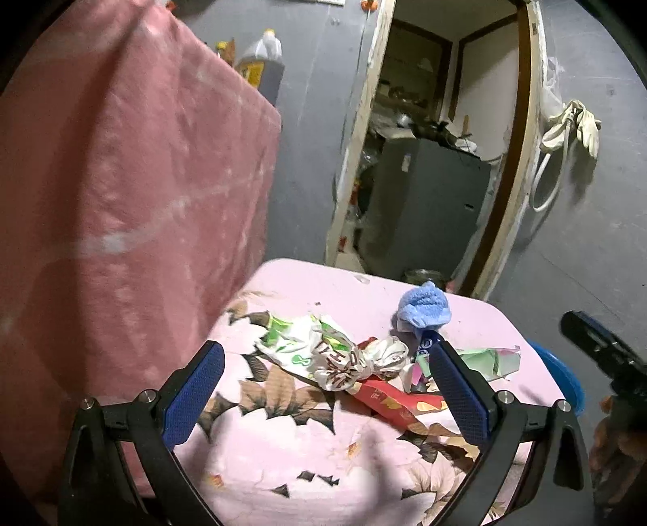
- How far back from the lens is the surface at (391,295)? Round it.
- Estimated at 0.37 m.
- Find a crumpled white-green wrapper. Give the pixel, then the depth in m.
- (324,352), 0.18 m
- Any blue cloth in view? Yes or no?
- yes
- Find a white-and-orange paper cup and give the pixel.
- I can't tell, because I don't see any white-and-orange paper cup.
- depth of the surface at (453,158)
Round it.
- Approximately 1.04 m.
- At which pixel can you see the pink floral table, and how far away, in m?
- (307,465), 0.12 m
